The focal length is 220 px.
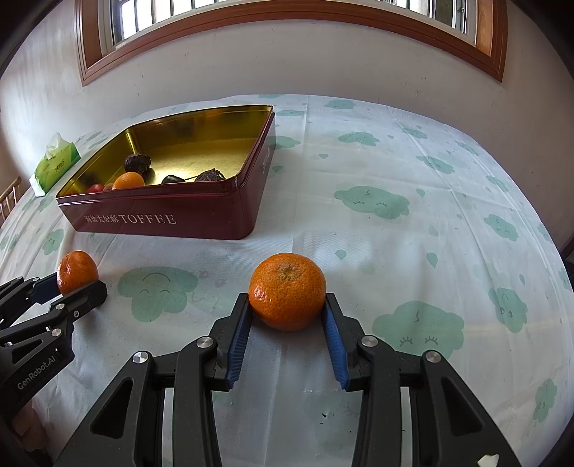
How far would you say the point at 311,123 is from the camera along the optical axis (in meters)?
0.313

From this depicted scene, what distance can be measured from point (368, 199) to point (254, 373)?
0.548 ft

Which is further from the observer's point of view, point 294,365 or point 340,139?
point 340,139

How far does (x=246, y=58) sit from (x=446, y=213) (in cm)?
61.6

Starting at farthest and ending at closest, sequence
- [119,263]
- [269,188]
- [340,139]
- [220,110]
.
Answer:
1. [340,139]
2. [220,110]
3. [269,188]
4. [119,263]

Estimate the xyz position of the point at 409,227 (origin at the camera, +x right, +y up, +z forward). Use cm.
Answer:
(10.6, 1.4, 16.8)

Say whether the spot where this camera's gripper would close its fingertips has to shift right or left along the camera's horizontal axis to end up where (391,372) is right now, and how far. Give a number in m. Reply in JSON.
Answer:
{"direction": "right", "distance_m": 0.034}

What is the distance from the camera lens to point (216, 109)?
23.8cm

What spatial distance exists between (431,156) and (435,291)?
0.240 metres

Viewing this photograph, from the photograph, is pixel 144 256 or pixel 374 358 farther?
pixel 144 256

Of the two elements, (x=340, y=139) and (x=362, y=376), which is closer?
(x=362, y=376)

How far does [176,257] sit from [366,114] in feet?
1.361

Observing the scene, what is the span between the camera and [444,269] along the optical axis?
0.140 m

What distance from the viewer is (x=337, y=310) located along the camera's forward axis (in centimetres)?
9.9

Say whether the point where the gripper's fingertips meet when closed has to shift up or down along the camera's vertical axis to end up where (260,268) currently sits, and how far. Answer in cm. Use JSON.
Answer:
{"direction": "up", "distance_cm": 2.4}

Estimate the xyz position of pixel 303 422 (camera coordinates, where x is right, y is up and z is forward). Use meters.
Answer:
(0.009, -0.090, 0.084)

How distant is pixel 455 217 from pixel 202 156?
11.80 inches

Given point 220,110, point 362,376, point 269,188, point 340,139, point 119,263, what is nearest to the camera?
point 362,376

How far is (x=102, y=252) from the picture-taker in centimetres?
15.3

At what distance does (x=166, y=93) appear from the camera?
52.7cm

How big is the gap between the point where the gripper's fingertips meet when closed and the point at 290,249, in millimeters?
41

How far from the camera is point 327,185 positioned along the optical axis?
20.3 cm

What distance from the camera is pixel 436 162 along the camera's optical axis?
0.829 ft

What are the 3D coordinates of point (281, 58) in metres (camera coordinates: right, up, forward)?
(-0.012, 0.499, 0.442)

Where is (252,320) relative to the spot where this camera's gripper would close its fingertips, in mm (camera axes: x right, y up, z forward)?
(-21, -8, -8)

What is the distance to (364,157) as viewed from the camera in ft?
0.793

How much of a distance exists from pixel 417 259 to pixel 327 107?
1.175 feet
